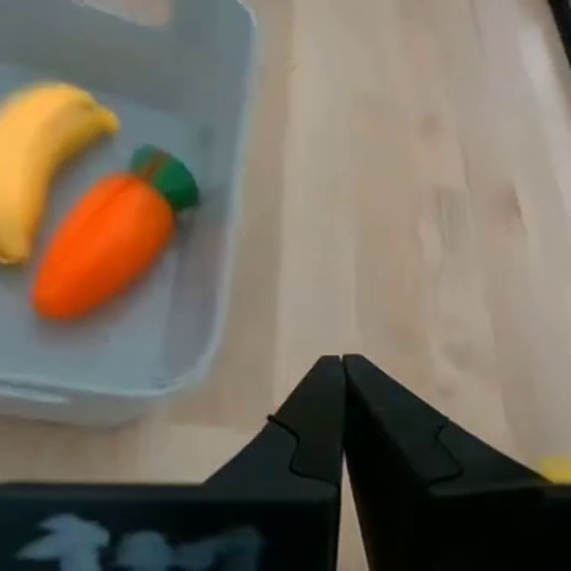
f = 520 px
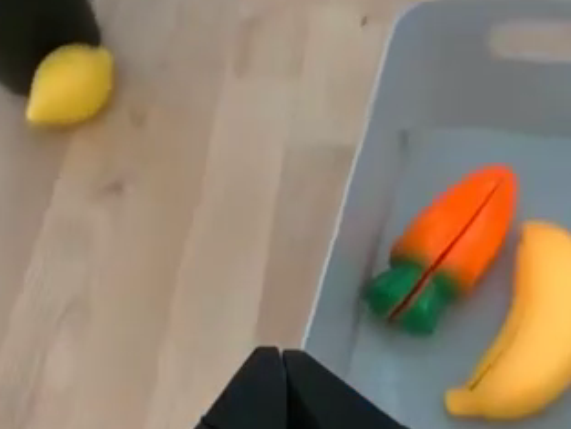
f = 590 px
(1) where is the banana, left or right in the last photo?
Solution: right
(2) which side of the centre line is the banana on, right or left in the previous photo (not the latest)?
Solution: left
